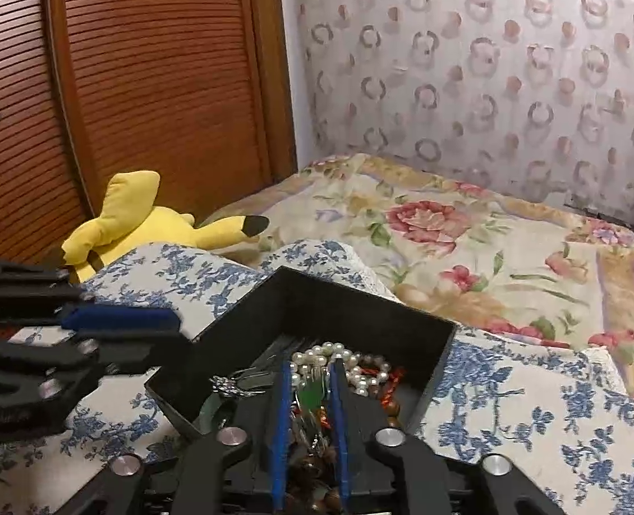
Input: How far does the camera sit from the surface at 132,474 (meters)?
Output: It's about 0.058 m away.
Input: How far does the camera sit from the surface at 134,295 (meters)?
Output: It's about 0.331 m away.
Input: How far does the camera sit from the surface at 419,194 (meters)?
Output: It's about 1.189 m away.
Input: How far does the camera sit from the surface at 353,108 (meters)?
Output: It's about 2.017 m away.
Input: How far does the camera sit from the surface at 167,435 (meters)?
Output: It's about 0.192 m away.
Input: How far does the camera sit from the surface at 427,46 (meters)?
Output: It's about 1.586 m away.
